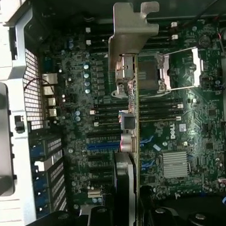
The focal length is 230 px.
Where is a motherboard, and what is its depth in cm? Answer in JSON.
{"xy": [183, 128], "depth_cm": 40.0}
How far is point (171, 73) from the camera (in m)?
0.396
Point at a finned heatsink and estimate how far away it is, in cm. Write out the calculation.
Pixel: (174, 164)
Edge pixels: (174, 152), (176, 177)
Apparent span = sqrt((176 - 174)^2 + (177 - 152)^2) = 25 px
Actual span: about 4.5 cm
Depth = focal length * actual span / apparent span = 230 * 4.5 / 25 = 41.4 cm
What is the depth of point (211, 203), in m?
0.359
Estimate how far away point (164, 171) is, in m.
0.400
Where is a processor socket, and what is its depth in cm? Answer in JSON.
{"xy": [161, 71], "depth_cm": 38.9}
